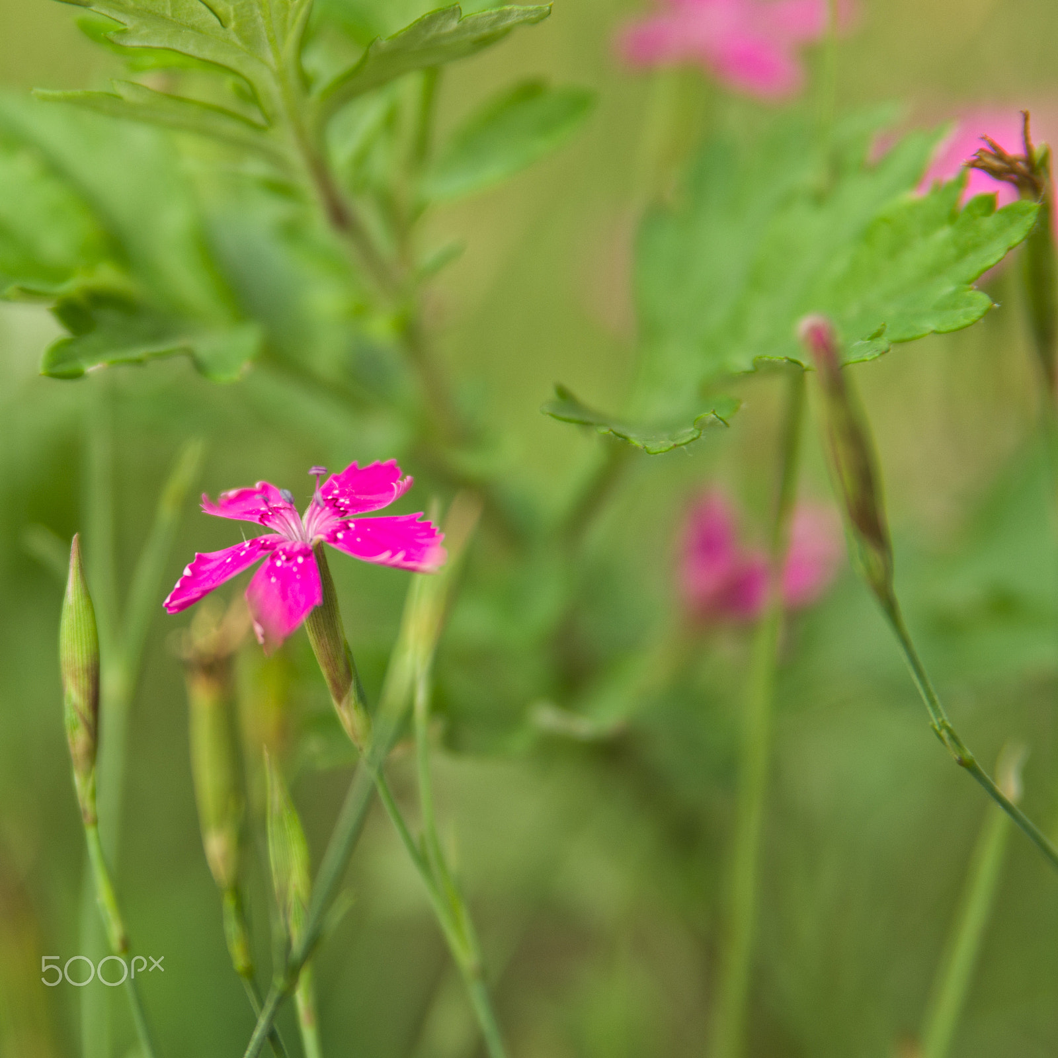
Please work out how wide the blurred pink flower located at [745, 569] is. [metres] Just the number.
0.017
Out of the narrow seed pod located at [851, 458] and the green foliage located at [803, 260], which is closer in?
narrow seed pod
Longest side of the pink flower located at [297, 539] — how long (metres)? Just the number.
0.018
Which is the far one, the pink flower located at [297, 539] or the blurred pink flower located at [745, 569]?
blurred pink flower
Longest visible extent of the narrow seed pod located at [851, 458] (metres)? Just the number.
0.019
